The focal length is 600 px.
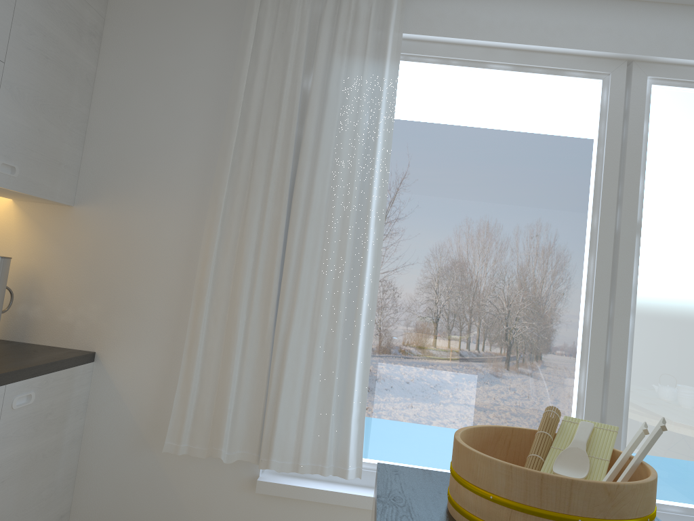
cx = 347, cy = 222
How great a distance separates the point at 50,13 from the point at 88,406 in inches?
62.1

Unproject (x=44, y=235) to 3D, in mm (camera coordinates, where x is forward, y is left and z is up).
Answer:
(2598, 1310, -57)

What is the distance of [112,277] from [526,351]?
70.3 inches

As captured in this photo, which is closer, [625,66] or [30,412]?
[30,412]

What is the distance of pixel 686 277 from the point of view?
2.52 m

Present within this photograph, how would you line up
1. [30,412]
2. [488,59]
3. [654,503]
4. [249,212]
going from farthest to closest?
[488,59], [249,212], [30,412], [654,503]

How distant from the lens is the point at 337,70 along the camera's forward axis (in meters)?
2.53

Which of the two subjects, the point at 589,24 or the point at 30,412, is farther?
the point at 589,24

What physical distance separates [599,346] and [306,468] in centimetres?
129

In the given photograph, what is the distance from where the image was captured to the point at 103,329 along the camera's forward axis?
2.54m

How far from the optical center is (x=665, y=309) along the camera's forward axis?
2510mm

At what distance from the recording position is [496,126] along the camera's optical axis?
2633mm

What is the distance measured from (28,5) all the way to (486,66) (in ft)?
5.99

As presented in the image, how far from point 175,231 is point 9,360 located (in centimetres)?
78

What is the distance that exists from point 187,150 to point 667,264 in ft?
6.90

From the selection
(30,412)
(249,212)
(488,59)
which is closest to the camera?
(30,412)

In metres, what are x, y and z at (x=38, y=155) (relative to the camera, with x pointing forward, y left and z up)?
(2.31, 1.18, 0.26)

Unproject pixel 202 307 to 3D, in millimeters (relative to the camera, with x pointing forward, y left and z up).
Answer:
(2443, 589, -346)

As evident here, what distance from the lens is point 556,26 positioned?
2.57 meters

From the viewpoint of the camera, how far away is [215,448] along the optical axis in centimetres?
234

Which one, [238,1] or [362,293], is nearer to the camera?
[362,293]

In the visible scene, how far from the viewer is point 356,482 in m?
2.47

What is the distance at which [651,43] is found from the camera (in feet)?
8.34
